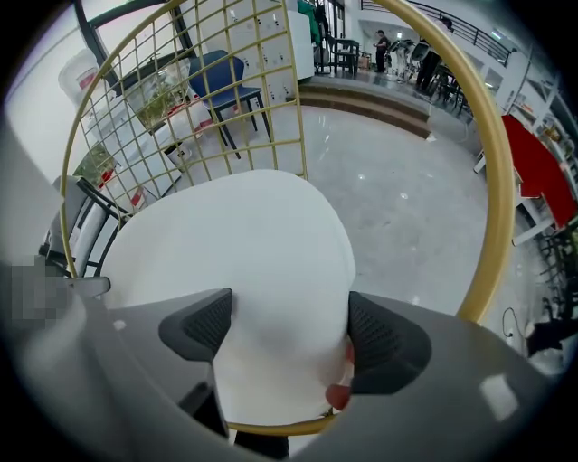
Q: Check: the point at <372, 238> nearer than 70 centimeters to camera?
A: yes
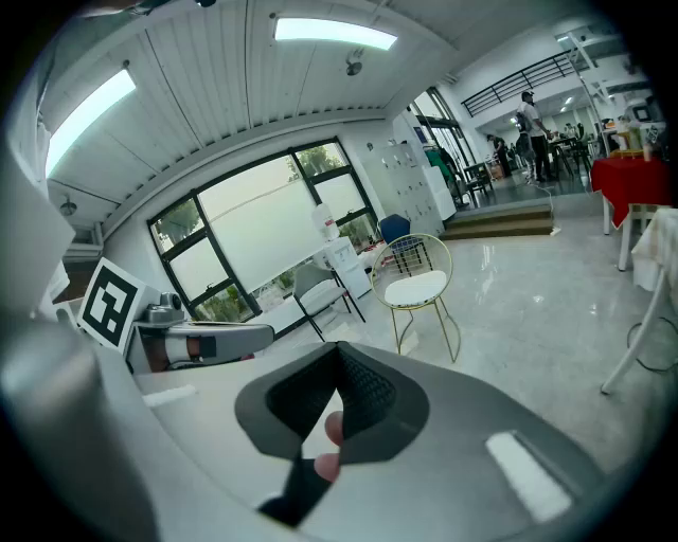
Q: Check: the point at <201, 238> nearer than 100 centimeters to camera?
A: no
